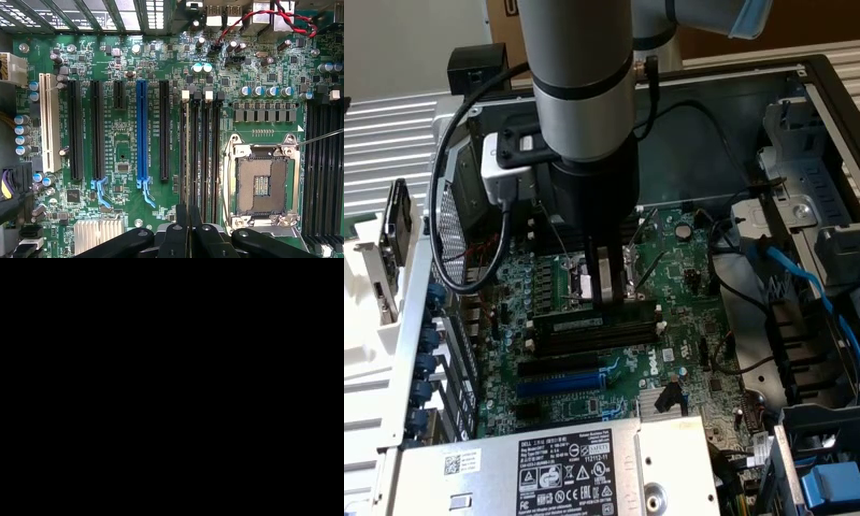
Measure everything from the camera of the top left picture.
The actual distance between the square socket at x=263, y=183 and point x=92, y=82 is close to 19.0 cm.
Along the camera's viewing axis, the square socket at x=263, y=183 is 21.0 cm out.
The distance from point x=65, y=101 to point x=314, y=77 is 24.1 cm.
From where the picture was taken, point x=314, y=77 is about 20.5 cm away.
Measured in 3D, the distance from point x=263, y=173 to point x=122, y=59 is 17.5 cm.
